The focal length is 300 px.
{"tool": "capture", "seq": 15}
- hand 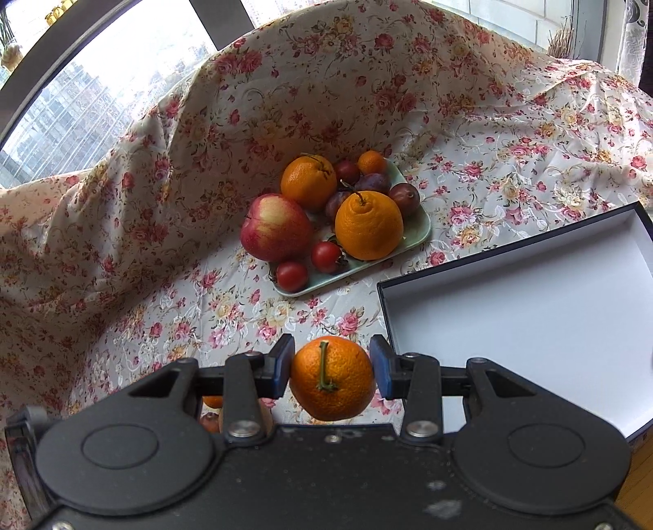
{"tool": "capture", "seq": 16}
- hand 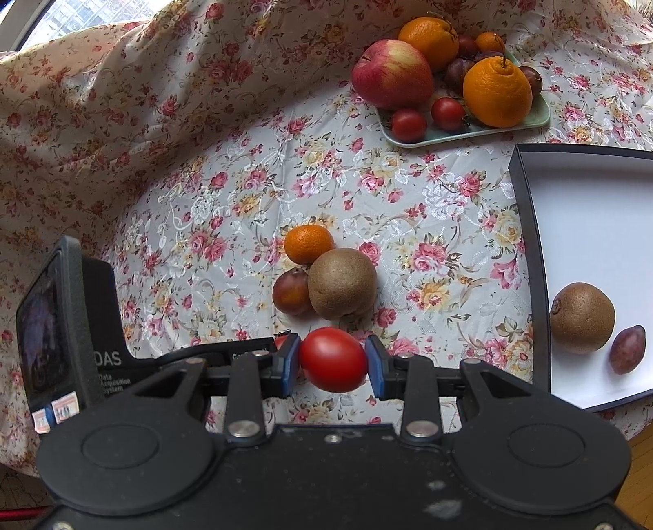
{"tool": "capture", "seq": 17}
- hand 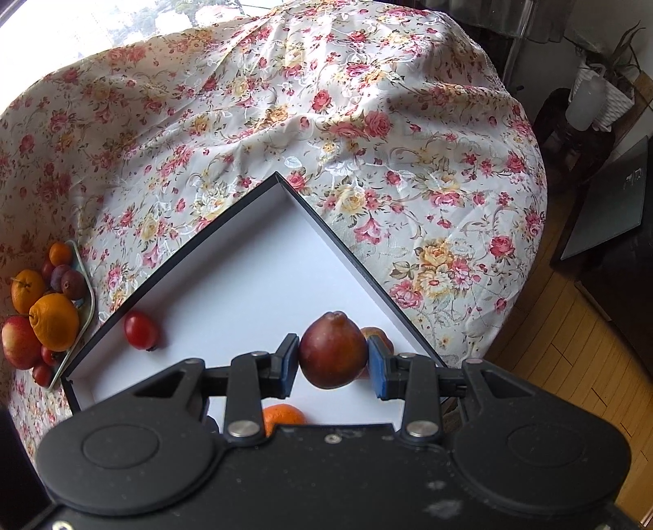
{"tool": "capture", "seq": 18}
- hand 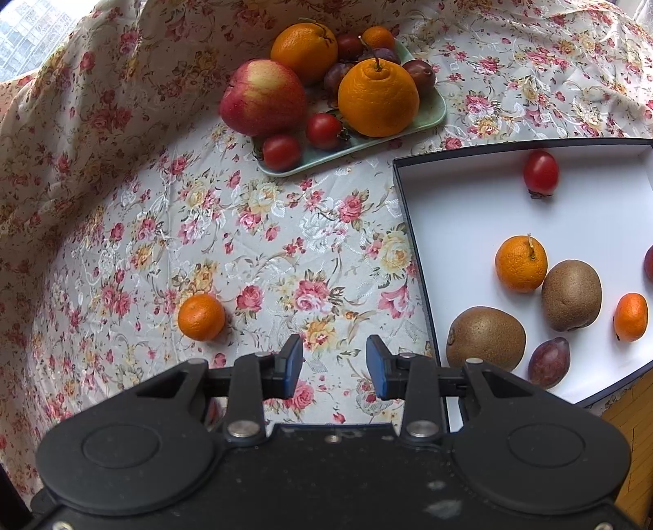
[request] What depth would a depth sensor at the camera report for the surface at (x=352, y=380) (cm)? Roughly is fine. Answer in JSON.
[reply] {"result_cm": 22}
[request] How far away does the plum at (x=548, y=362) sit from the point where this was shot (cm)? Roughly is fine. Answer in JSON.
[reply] {"result_cm": 17}
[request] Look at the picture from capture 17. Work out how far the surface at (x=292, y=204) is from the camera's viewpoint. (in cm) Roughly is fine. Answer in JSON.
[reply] {"result_cm": 26}
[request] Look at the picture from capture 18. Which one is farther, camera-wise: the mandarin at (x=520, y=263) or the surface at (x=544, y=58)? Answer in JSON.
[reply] {"result": "surface at (x=544, y=58)"}
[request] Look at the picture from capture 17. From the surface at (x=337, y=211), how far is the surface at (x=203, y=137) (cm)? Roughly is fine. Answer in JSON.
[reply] {"result_cm": 20}
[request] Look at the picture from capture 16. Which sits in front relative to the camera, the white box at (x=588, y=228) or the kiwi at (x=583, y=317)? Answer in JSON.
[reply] {"result": "kiwi"}
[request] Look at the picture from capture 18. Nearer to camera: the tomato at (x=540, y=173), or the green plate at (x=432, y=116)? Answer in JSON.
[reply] {"result": "tomato"}
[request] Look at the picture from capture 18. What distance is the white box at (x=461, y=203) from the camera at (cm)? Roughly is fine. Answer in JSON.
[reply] {"result_cm": 23}
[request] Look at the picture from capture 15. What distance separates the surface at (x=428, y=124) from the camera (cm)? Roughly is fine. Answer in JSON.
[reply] {"result_cm": 35}
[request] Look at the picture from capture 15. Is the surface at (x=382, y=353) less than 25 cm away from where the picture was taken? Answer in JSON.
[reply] {"result": true}
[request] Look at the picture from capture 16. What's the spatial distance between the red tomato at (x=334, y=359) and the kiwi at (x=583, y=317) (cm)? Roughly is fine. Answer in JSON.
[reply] {"result_cm": 17}
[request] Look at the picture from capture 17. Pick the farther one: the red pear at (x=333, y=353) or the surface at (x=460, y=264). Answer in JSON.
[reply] {"result": "surface at (x=460, y=264)"}
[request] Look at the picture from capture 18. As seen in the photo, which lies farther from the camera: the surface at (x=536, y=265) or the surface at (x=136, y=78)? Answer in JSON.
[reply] {"result": "surface at (x=136, y=78)"}
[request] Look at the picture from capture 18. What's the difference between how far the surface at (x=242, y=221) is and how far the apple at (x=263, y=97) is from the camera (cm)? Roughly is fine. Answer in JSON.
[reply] {"result_cm": 5}
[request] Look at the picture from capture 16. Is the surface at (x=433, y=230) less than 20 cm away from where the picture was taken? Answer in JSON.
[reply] {"result": false}
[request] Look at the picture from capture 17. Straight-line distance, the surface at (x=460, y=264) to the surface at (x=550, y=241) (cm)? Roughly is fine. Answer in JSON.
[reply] {"result_cm": 60}
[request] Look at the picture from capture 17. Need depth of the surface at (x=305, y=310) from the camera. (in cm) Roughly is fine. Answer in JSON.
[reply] {"result_cm": 24}
